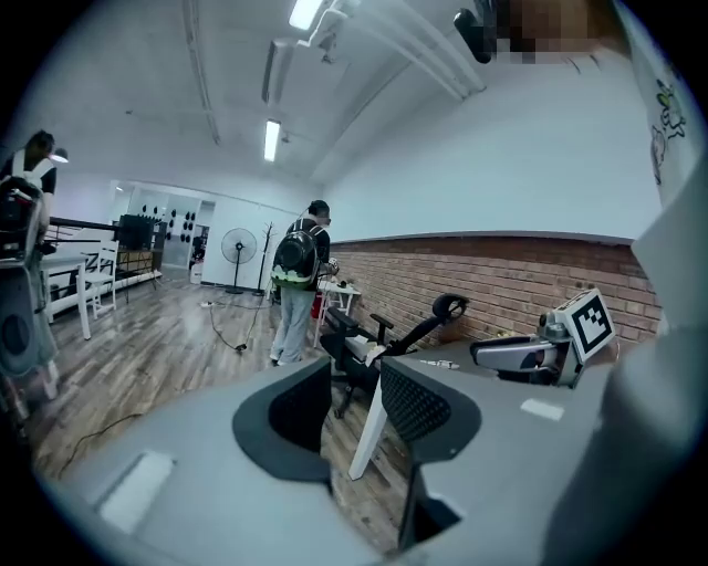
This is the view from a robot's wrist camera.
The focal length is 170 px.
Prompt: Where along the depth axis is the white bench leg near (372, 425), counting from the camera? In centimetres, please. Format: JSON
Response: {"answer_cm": 49}

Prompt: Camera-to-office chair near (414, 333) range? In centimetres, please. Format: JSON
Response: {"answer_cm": 76}

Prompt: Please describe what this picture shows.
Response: The picture is a wide-angle view past grey gripper jaws into a room with a wood-look floor and a partly brick wall, where people wearing backpacks stand near white tables and a black office chair.

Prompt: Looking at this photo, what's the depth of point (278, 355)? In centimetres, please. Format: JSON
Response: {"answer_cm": 143}

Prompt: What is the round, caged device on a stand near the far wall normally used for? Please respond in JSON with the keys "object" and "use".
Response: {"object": "pedestal fan", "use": "circulating air to cool a room"}

